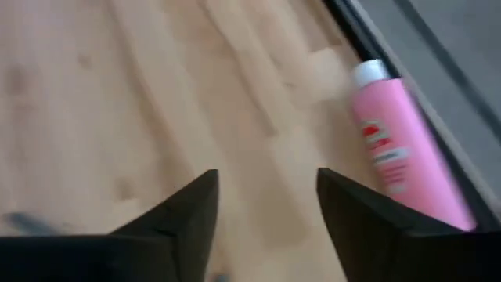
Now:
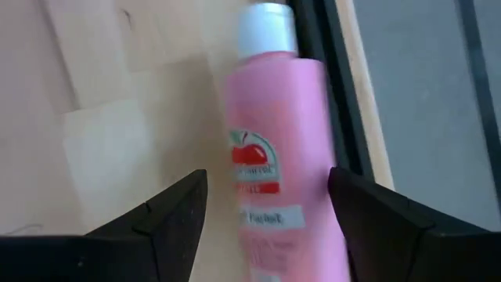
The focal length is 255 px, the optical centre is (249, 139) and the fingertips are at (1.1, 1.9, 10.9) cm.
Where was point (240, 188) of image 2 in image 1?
[369, 148]
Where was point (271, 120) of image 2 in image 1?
[384, 108]
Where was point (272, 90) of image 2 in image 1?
[382, 95]
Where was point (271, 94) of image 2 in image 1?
[382, 96]
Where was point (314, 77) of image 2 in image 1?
[400, 85]
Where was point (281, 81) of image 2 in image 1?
[386, 90]
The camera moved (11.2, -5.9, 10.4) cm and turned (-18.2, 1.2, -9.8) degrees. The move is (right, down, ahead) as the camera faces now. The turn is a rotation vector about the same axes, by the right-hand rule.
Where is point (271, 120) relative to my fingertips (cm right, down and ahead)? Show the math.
Same point in image 1: (384, 108)
Lens distortion: small
With the camera's turn undone = (384, 108) rotated by (18.2, -1.2, 9.8) degrees = (398, 47)
Shift in x = 398 - 271 = 127 px
Pixels from centre = 398 - 249 = 149 px
Depth = (focal length × move right - pixels from centre × move ahead) / shift = (255 × 11.2 - 149 × 10.4) / 127 = (2856 - 1549.6) / 127 = 1306.4 / 127 = 10.3 cm
Right of the camera = (x - centre x) × depth / focal length = (271 - 249) × 10.3 / 255 = 0.9 cm
Down from the camera = (y - centre y) × depth / focal length = (120 - 139) × 10.3 / 255 = -0.8 cm
Offset = (right, down, depth) - fingertips = (0.9, -0.8, 10.3) - (1.1, 1.9, 10.9) = (-0.2, -2.7, -0.6) cm
Between the fingers? no
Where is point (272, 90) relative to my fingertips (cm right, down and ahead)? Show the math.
Same point in image 1: (382, 95)
Lens distortion: small
With the camera's turn undone = (382, 95) rotated by (18.2, -1.2, 9.8) degrees = (401, 31)
Shift in x = 401 - 272 = 129 px
Pixels from centre = 401 - 249 = 152 px
Depth = (focal length × move right - pixels from centre × move ahead) / shift = (255 × 11.2 - 152 × 10.4) / 129 = (2856 - 1580.8) / 129 = 1275.2 / 129 = 9.9 cm
Right of the camera = (x - centre x) × depth / focal length = (272 - 249) × 9.9 / 255 = 0.9 cm
Down from the camera = (y - centre y) × depth / focal length = (90 - 139) × 9.9 / 255 = -1.9 cm
Offset = (right, down, depth) - fingertips = (0.9, -1.9, 9.9) - (1.1, 1.9, 10.9) = (-0.2, -3.8, -1.0) cm
Between the fingers? no
